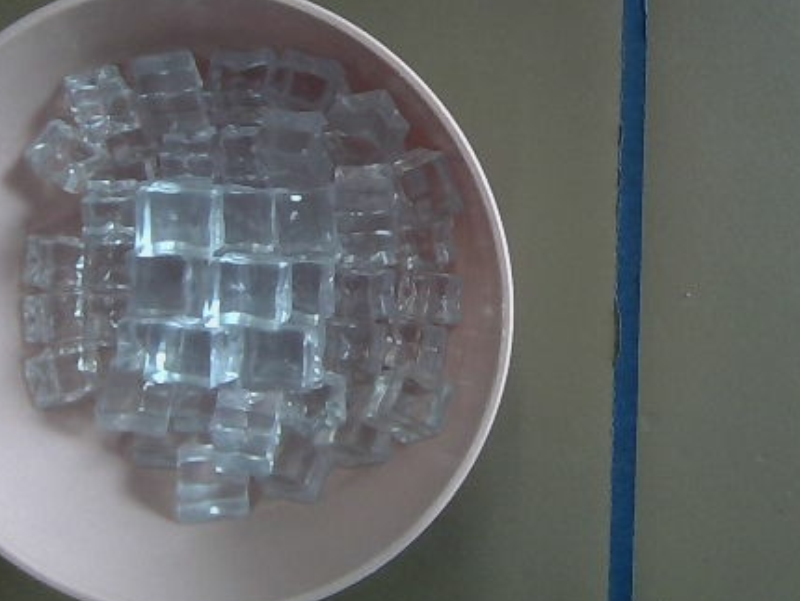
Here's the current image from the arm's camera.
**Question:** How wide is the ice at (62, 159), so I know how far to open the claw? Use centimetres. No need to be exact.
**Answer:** 2

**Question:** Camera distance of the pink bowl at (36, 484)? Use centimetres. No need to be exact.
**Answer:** 30

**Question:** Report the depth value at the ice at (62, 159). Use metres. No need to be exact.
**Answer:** 0.31

